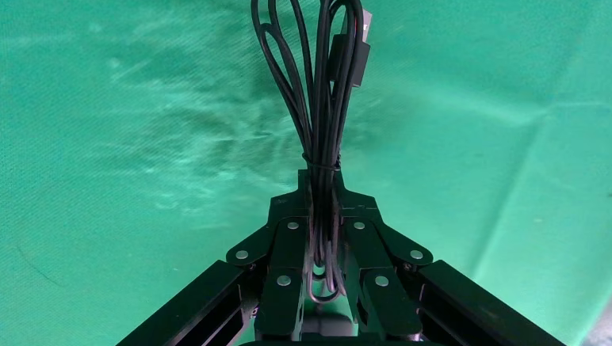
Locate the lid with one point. I can't find the lid in this picture.
Which lies at a shorter distance from the camera: point [306, 205] or point [216, 83]? Tell me briefly. Looks like point [306, 205].
Do you see a USB plug anywhere? yes
What is the direct line distance between point [19, 301] and point [430, 42]? A rough figure will do. Tell me briefly. Roughly 0.27 metres.
